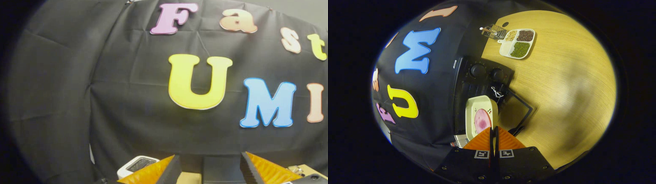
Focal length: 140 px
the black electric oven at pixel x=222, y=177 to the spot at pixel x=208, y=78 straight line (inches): 22.4
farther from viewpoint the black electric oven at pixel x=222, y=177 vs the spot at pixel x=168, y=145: spot at pixel x=168, y=145
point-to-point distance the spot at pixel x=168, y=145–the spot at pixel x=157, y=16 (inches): 38.5
